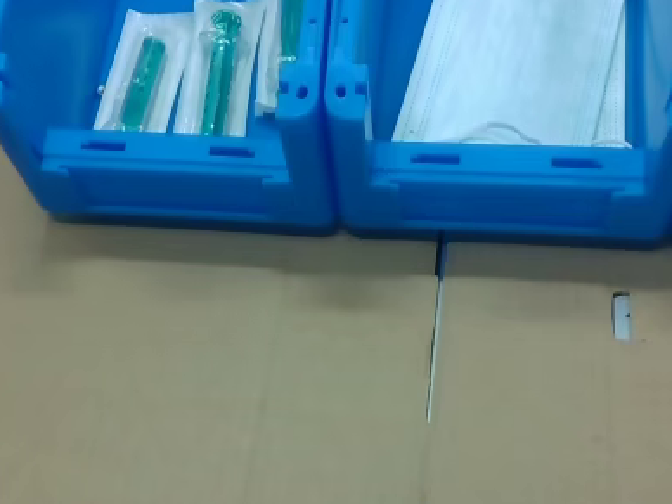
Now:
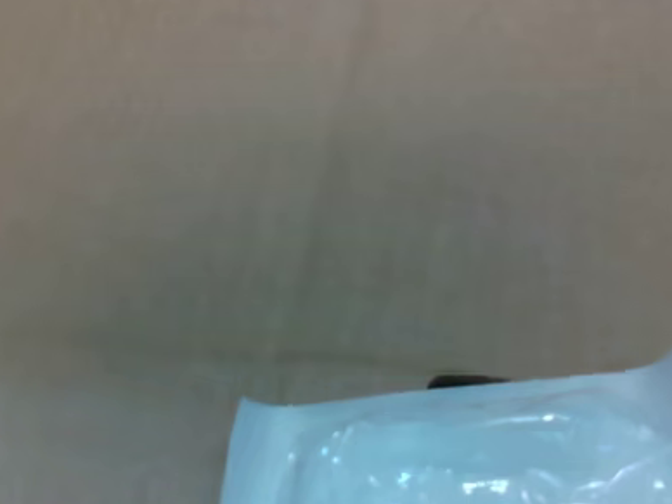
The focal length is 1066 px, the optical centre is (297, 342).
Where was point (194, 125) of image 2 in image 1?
out of view
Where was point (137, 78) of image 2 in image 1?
out of view
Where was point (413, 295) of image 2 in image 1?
out of view
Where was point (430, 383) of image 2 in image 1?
out of view
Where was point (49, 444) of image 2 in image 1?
out of view
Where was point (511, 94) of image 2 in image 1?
out of view
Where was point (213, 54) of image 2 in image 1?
out of view
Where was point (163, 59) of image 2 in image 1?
out of view
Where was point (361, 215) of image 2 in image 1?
out of view
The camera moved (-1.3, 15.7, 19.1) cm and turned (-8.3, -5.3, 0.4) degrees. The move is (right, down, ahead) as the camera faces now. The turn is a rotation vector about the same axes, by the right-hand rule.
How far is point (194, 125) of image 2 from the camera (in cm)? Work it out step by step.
Match in image 1: out of view, so can't triangulate
Depth ~ 20.3 cm
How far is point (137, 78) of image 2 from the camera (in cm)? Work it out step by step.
Match in image 1: out of view, so can't triangulate
Depth ~ 21.1 cm
